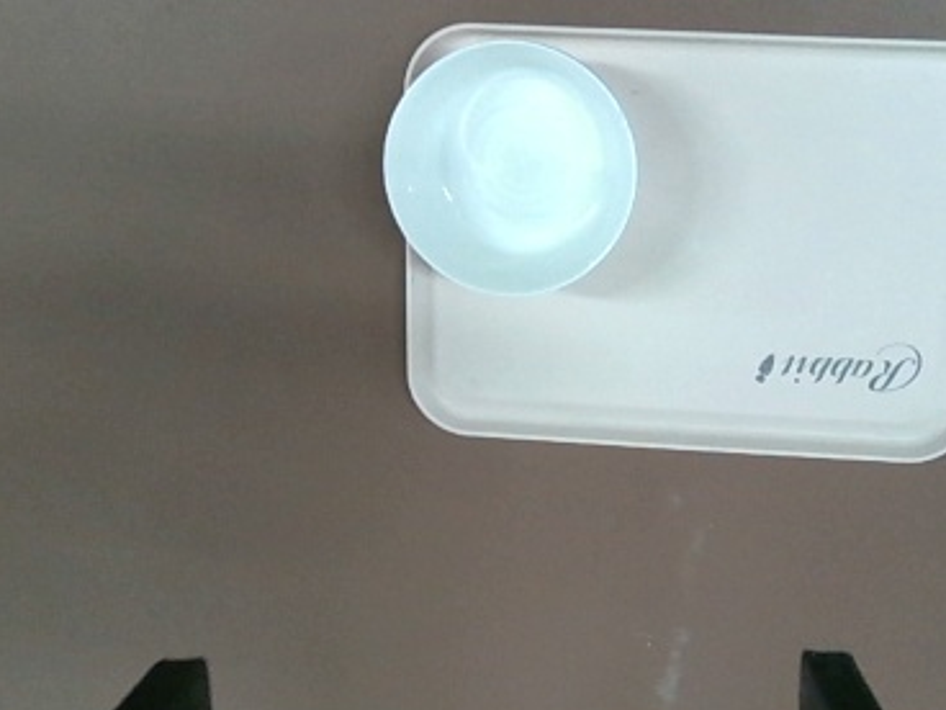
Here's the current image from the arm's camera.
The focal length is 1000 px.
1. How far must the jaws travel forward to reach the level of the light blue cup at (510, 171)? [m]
0.351 m
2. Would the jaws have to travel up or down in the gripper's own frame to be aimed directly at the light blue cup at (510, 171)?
up
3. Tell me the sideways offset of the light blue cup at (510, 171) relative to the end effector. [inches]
left by 0.9 in
